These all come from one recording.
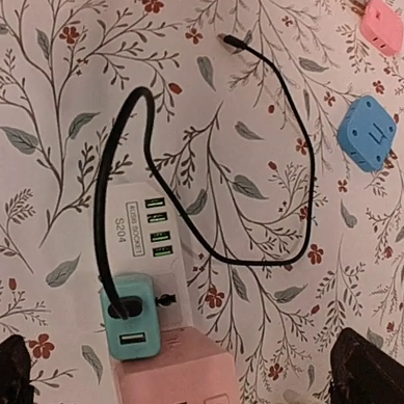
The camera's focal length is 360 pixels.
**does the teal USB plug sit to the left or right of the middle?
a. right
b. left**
b

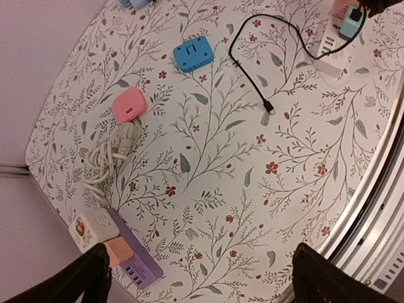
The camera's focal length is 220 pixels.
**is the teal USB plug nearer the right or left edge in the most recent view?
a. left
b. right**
b

